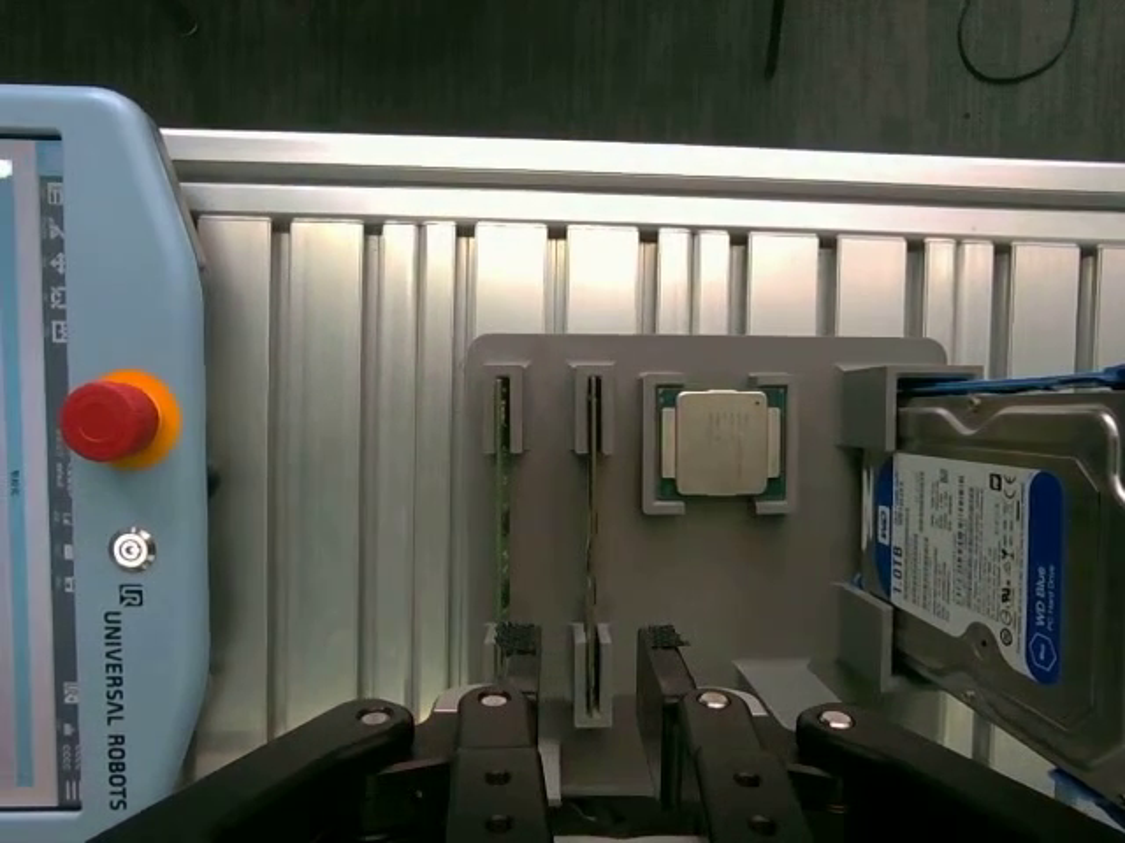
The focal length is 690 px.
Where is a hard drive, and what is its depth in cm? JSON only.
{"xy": [997, 499], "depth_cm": 20.7}
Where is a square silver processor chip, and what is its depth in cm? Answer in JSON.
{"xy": [721, 422], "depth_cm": 28.3}
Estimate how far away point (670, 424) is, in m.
0.28
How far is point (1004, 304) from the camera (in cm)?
31.2
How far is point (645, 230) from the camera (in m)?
0.30
